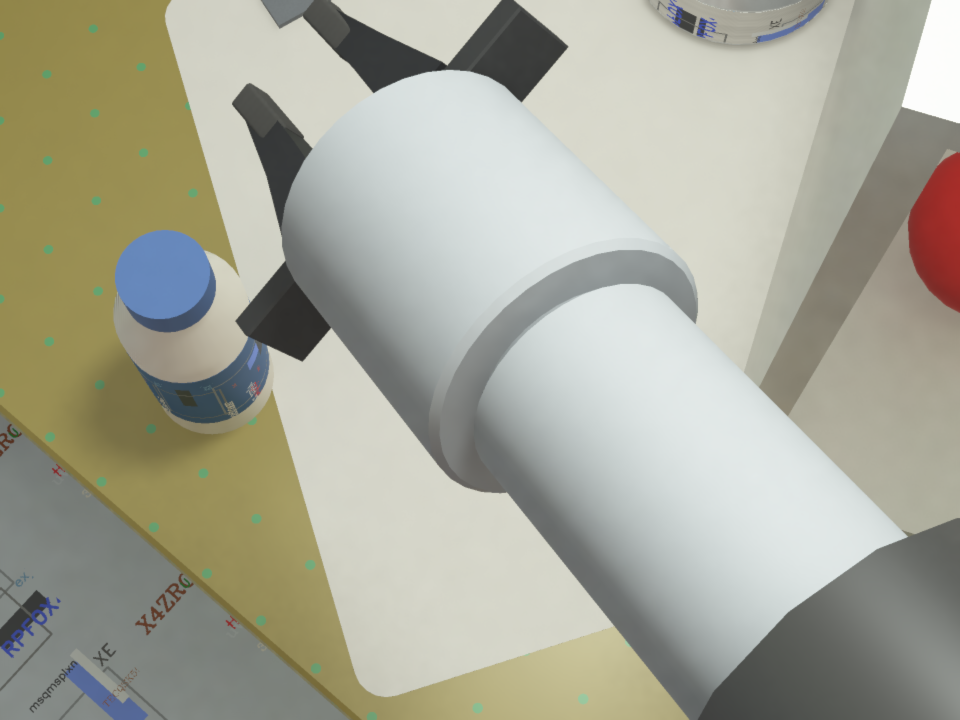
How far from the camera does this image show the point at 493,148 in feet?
1.042

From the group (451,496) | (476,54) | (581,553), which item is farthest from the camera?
(451,496)

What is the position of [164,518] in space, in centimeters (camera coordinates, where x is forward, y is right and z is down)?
(63.6, -11.5, 5.8)

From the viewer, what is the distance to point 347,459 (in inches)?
25.28

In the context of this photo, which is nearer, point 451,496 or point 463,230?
point 463,230

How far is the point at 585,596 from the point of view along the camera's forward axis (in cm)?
62.6

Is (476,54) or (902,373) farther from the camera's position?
(902,373)

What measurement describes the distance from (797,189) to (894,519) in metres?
0.136

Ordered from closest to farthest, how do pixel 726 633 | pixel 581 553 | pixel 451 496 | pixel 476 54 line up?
1. pixel 726 633
2. pixel 581 553
3. pixel 476 54
4. pixel 451 496

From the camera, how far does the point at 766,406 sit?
0.936 feet

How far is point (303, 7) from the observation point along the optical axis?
27.41 inches

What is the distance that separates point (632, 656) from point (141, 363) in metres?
0.201

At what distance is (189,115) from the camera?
685 mm

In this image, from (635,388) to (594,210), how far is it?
0.130ft

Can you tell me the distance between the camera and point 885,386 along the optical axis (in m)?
0.637

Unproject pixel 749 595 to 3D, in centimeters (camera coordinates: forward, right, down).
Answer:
(25.7, 4.0, 3.5)

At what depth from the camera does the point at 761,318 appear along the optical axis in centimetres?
64.6

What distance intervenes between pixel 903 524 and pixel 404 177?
358 mm

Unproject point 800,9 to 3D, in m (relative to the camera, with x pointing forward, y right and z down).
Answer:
(0.673, 0.124, -0.135)

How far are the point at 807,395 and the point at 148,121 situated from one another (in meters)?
0.276

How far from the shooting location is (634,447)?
0.277 m

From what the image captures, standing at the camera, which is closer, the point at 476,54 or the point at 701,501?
the point at 701,501

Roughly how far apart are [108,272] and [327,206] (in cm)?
35.8
